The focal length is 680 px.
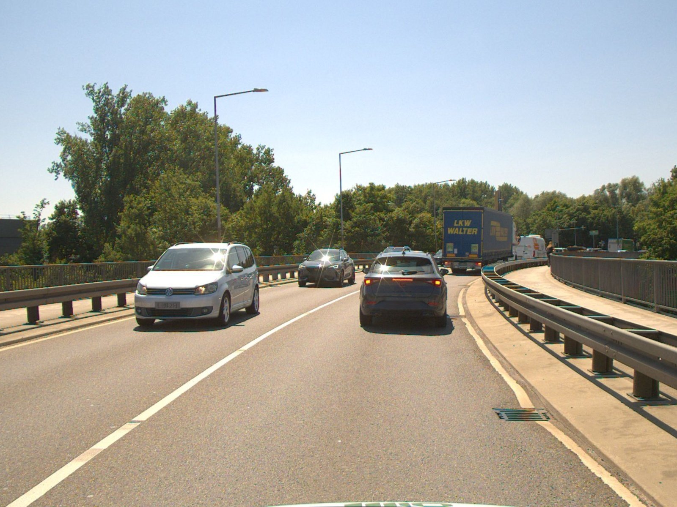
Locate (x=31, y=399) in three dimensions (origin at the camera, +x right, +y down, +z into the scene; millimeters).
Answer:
(-3112, 1414, 7043)

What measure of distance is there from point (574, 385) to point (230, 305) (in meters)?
8.16

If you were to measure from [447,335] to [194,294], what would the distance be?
4.98m

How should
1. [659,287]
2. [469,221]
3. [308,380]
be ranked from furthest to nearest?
[469,221] → [659,287] → [308,380]

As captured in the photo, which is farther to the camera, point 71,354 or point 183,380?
point 71,354

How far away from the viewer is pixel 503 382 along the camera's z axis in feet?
25.4

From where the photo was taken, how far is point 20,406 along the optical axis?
21.5ft

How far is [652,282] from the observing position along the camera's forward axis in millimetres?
13790

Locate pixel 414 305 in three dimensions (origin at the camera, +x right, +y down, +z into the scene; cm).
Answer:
(140, 91, 1250)

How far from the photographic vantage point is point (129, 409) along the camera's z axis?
657 centimetres

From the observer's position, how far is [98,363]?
30.5 ft

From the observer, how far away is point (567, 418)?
6.05 m

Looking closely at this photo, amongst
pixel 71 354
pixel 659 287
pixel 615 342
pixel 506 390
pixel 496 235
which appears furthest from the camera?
pixel 496 235

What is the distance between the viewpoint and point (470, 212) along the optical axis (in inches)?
1648

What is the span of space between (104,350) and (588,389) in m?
6.99

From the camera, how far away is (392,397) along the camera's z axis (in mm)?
7078

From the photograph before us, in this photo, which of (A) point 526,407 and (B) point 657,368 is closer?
(B) point 657,368

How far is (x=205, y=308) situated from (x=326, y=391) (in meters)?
6.53

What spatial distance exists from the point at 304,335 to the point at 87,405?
5.58 meters

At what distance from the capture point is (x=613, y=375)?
737 cm

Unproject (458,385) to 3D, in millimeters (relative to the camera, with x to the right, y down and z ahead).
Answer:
(1364, 1436, 7735)

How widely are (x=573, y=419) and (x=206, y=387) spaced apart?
3.89 m

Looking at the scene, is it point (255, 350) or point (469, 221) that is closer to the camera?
point (255, 350)
